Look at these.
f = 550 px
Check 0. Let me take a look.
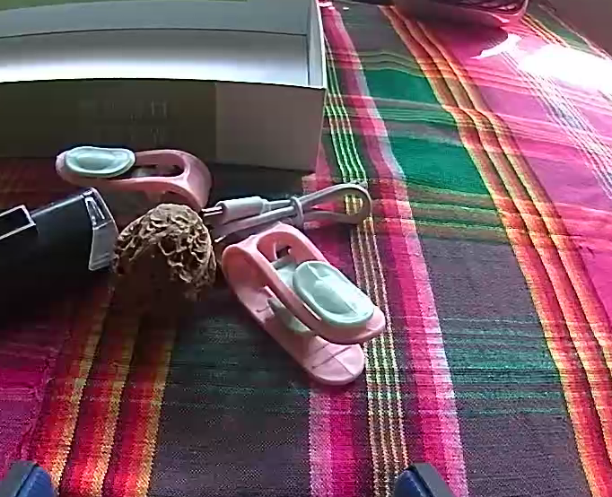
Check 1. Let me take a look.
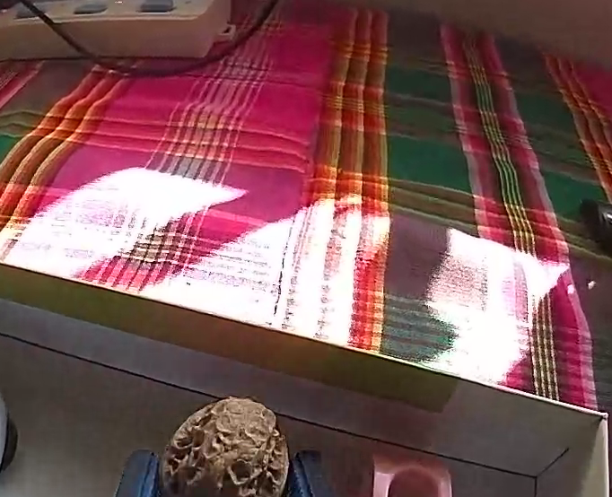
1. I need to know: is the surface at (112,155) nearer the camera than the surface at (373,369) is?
No.
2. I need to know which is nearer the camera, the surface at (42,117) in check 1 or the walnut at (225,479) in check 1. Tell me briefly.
The walnut at (225,479) in check 1, I think.
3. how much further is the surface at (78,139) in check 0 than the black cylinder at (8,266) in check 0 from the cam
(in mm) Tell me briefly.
Something like 62mm.
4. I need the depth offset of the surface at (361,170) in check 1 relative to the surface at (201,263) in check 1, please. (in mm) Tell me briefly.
The surface at (361,170) in check 1 is farther by 48mm.
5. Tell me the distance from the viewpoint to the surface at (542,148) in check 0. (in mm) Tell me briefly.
249mm from the camera.
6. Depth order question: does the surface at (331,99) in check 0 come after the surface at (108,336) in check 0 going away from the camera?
Yes.
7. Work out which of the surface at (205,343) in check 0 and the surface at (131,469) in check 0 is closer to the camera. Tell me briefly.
The surface at (131,469) in check 0 is the nearer one.
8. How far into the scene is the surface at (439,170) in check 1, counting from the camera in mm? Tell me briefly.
The camera is 231mm from the surface at (439,170) in check 1.
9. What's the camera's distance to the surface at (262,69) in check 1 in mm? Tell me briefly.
Close to 282mm.
